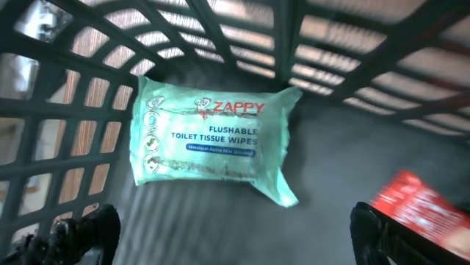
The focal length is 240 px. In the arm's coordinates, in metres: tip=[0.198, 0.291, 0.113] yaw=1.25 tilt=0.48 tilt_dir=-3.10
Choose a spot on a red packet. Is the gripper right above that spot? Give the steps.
Red packet: pixel (407, 201)
Where the gripper would land: (250, 185)
Error right in the picture ≈ 0.102 m
Error up in the picture ≈ -0.011 m
Picture right, in the arm's axes = (cos(yaw), sin(yaw)) = (cos(1.25), sin(1.25)) = (0.315, 0.949)
Picture up, in the arm's axes = (-sin(yaw), cos(yaw)) = (-0.949, 0.315)
Move = error right × picture right + error up × picture up = 0.102 × (0.315, 0.949) + (-0.011) × (-0.949, 0.315) = (0.043, 0.093) m
Target = tip + move = (0.198, 0.291) + (0.043, 0.093) = (0.241, 0.384) m
Length of the move = √(0.043² + 0.093²) = 0.102 m
Lined up (within 0.02 m)? 0.102 ≥ 0.02, so no
